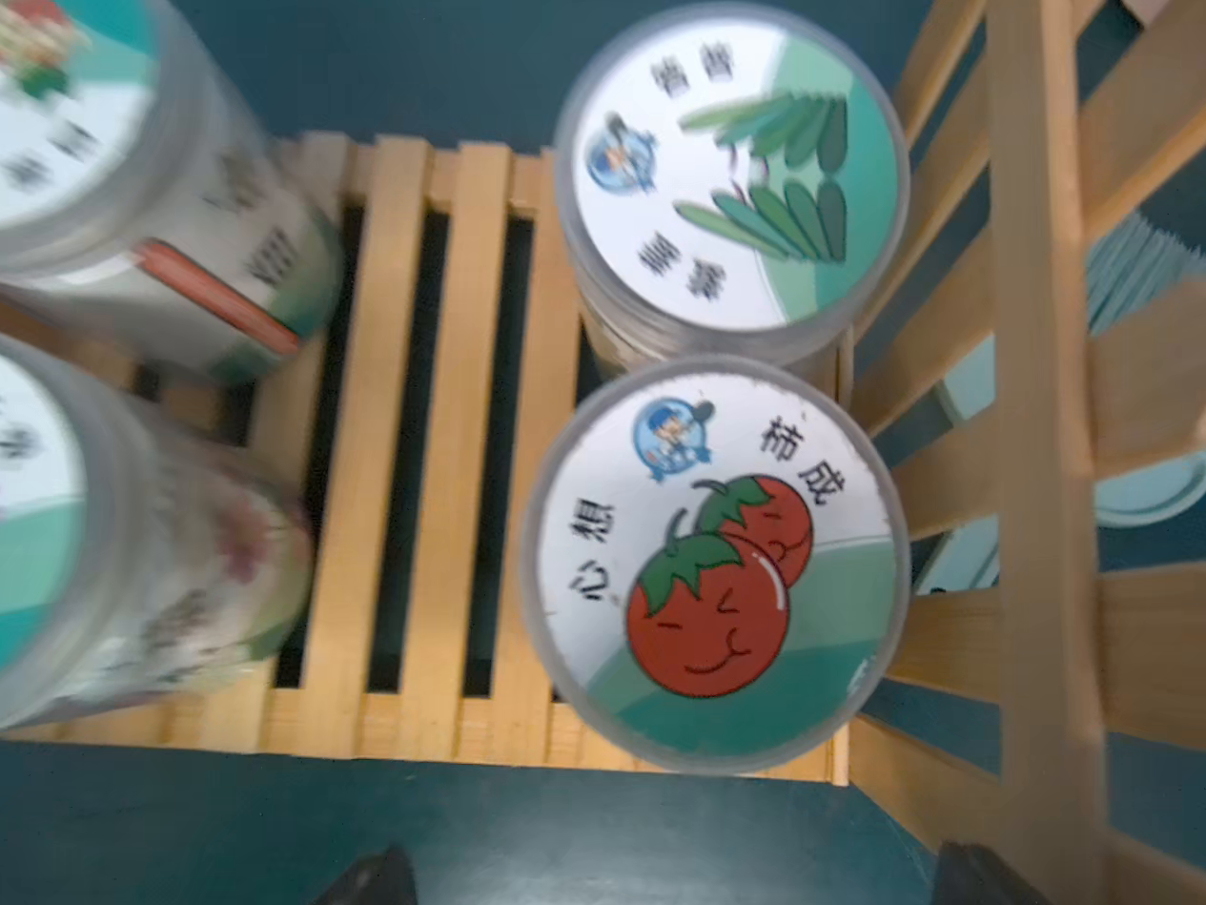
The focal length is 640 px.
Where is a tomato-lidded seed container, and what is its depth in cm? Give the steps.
Location: (717, 554)
Edges: (521, 559), (908, 568)
Size in the image = √((908 - 521)² + (568 - 559)²) = 387 px
Real size ≈ 8.2 cm
Distance from the camera = focal length × real size / size in the image = 640 × 8.2 / 387 = 13.6 cm
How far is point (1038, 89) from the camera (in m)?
0.117
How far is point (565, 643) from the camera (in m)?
0.133
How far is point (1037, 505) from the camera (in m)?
0.107
